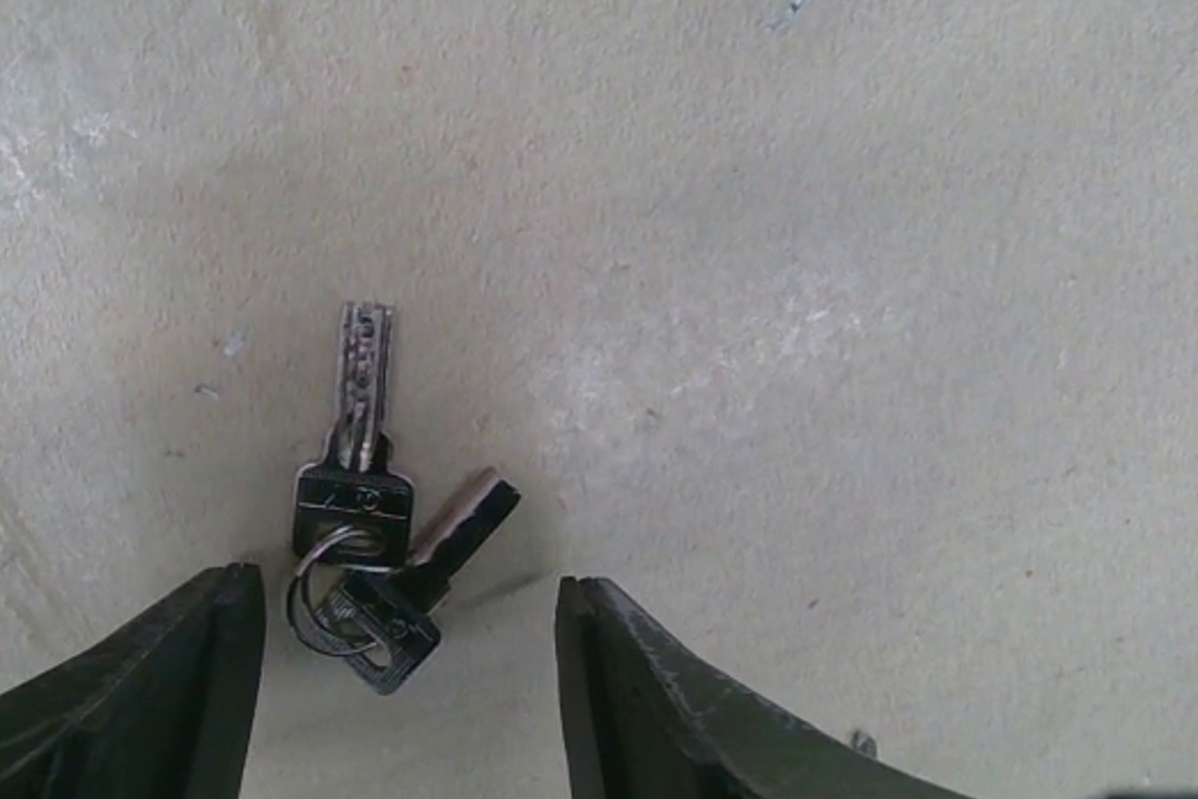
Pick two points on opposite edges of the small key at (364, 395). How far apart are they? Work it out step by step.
Actual size ≈ 4.0 cm
Endpoints: (348, 565), (374, 304)
Size in pixels = √((374 − 348)² + (565 − 304)²) = 262 px
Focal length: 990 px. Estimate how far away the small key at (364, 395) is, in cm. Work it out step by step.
Distance = focal length × actual size ÷ size in pixels = 990 × 4.0 ÷ 262 = 15.1 cm
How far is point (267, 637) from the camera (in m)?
0.160
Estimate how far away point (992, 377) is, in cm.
15.8
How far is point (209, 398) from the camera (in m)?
0.144
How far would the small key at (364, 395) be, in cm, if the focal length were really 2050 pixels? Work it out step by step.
Distance = focal length × actual size ÷ size in pixels = 2050 × 4.0 ÷ 262 = 31.3 cm
